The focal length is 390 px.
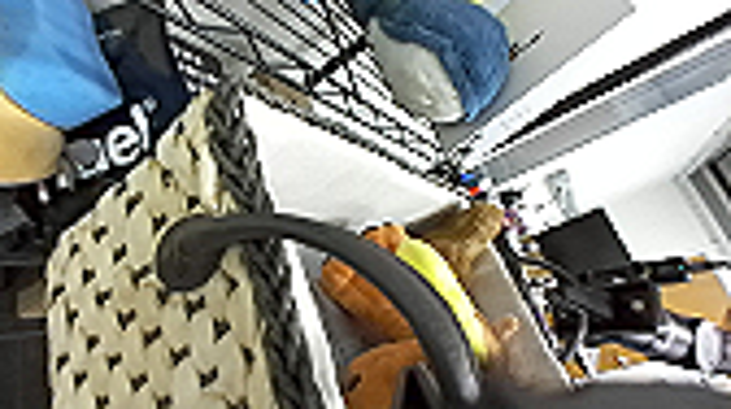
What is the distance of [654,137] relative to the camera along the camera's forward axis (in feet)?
6.86

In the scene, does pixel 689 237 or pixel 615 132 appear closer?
pixel 615 132

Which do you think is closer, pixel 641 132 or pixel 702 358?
pixel 702 358

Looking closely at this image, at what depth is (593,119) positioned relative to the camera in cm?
170.4

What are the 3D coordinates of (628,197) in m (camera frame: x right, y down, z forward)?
(2.480, -0.160, 3.585)

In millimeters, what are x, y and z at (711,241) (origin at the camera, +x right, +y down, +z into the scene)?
(3027, 226, 3338)

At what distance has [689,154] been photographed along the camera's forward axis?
8.946 feet

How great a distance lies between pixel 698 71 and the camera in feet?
4.86

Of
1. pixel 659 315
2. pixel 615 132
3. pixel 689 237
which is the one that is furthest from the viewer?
pixel 689 237

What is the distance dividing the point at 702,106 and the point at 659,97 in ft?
1.64

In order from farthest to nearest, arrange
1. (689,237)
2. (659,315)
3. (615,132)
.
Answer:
(689,237), (615,132), (659,315)

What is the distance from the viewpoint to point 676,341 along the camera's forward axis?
1.411 ft

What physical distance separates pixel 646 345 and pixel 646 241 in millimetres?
3792

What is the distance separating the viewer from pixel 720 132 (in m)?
2.36

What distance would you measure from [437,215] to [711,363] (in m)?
0.36

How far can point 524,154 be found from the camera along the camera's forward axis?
193.0 centimetres

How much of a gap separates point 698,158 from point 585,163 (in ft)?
4.62

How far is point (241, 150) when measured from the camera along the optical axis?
16.2 cm

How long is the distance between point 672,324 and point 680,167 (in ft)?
11.34

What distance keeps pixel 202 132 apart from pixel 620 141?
7.575 feet

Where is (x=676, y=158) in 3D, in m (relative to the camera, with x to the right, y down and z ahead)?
(2.237, -0.400, 2.740)

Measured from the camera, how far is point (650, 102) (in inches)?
64.38

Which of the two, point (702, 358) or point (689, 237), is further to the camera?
point (689, 237)
